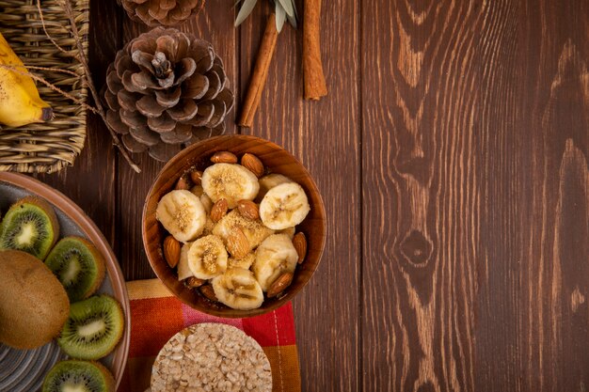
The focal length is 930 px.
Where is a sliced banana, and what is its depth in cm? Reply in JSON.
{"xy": [245, 226], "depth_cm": 65.5}
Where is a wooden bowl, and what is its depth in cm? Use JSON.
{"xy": [202, 162], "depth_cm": 66.7}
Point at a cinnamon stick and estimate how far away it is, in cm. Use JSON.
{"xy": [260, 73], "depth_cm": 69.2}
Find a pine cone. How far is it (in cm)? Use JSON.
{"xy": [167, 92], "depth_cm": 63.8}
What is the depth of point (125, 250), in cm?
69.2
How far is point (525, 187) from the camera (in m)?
0.717
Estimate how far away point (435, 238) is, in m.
0.712
